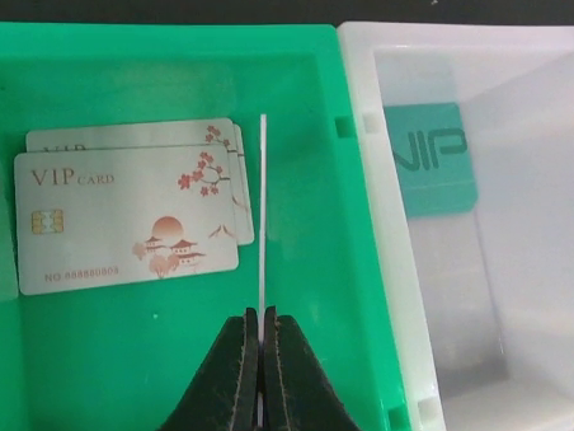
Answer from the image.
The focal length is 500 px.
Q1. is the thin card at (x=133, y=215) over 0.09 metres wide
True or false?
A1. False

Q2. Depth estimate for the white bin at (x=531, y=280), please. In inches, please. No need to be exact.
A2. 9 inches

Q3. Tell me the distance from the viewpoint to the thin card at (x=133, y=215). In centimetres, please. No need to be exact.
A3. 20 centimetres

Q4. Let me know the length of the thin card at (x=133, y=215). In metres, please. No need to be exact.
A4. 0.08 metres

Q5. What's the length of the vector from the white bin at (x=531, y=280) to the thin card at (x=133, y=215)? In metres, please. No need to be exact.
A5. 0.19 metres

